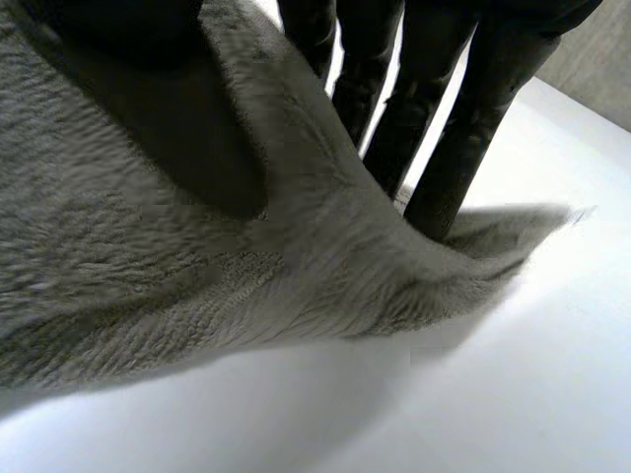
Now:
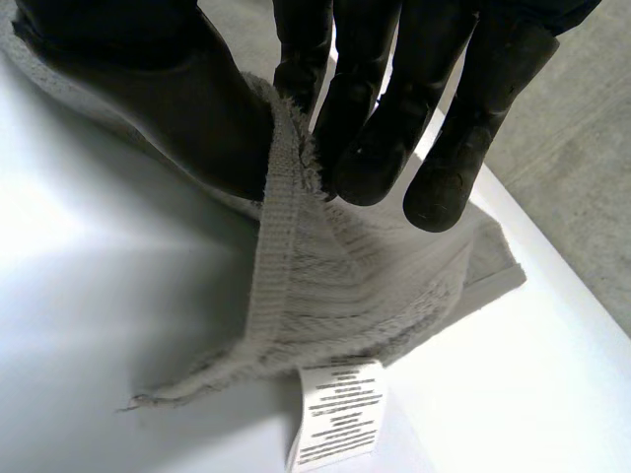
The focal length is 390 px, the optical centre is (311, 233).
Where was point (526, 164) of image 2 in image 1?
[580, 51]
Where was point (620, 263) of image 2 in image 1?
out of view
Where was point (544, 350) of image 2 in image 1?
out of view
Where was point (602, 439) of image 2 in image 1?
out of view
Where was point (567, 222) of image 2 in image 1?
out of view
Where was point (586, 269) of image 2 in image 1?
out of view
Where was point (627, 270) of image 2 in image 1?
out of view
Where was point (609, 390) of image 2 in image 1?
out of view
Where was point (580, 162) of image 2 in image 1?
out of view
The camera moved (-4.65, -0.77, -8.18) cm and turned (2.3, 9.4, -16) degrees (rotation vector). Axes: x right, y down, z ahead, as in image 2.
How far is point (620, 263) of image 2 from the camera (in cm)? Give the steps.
In image 1: out of view, so can't triangulate
Depth by eye ~ 56.3 cm
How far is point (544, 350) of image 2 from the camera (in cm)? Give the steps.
In image 1: out of view, so can't triangulate
Depth by eye ~ 35.3 cm
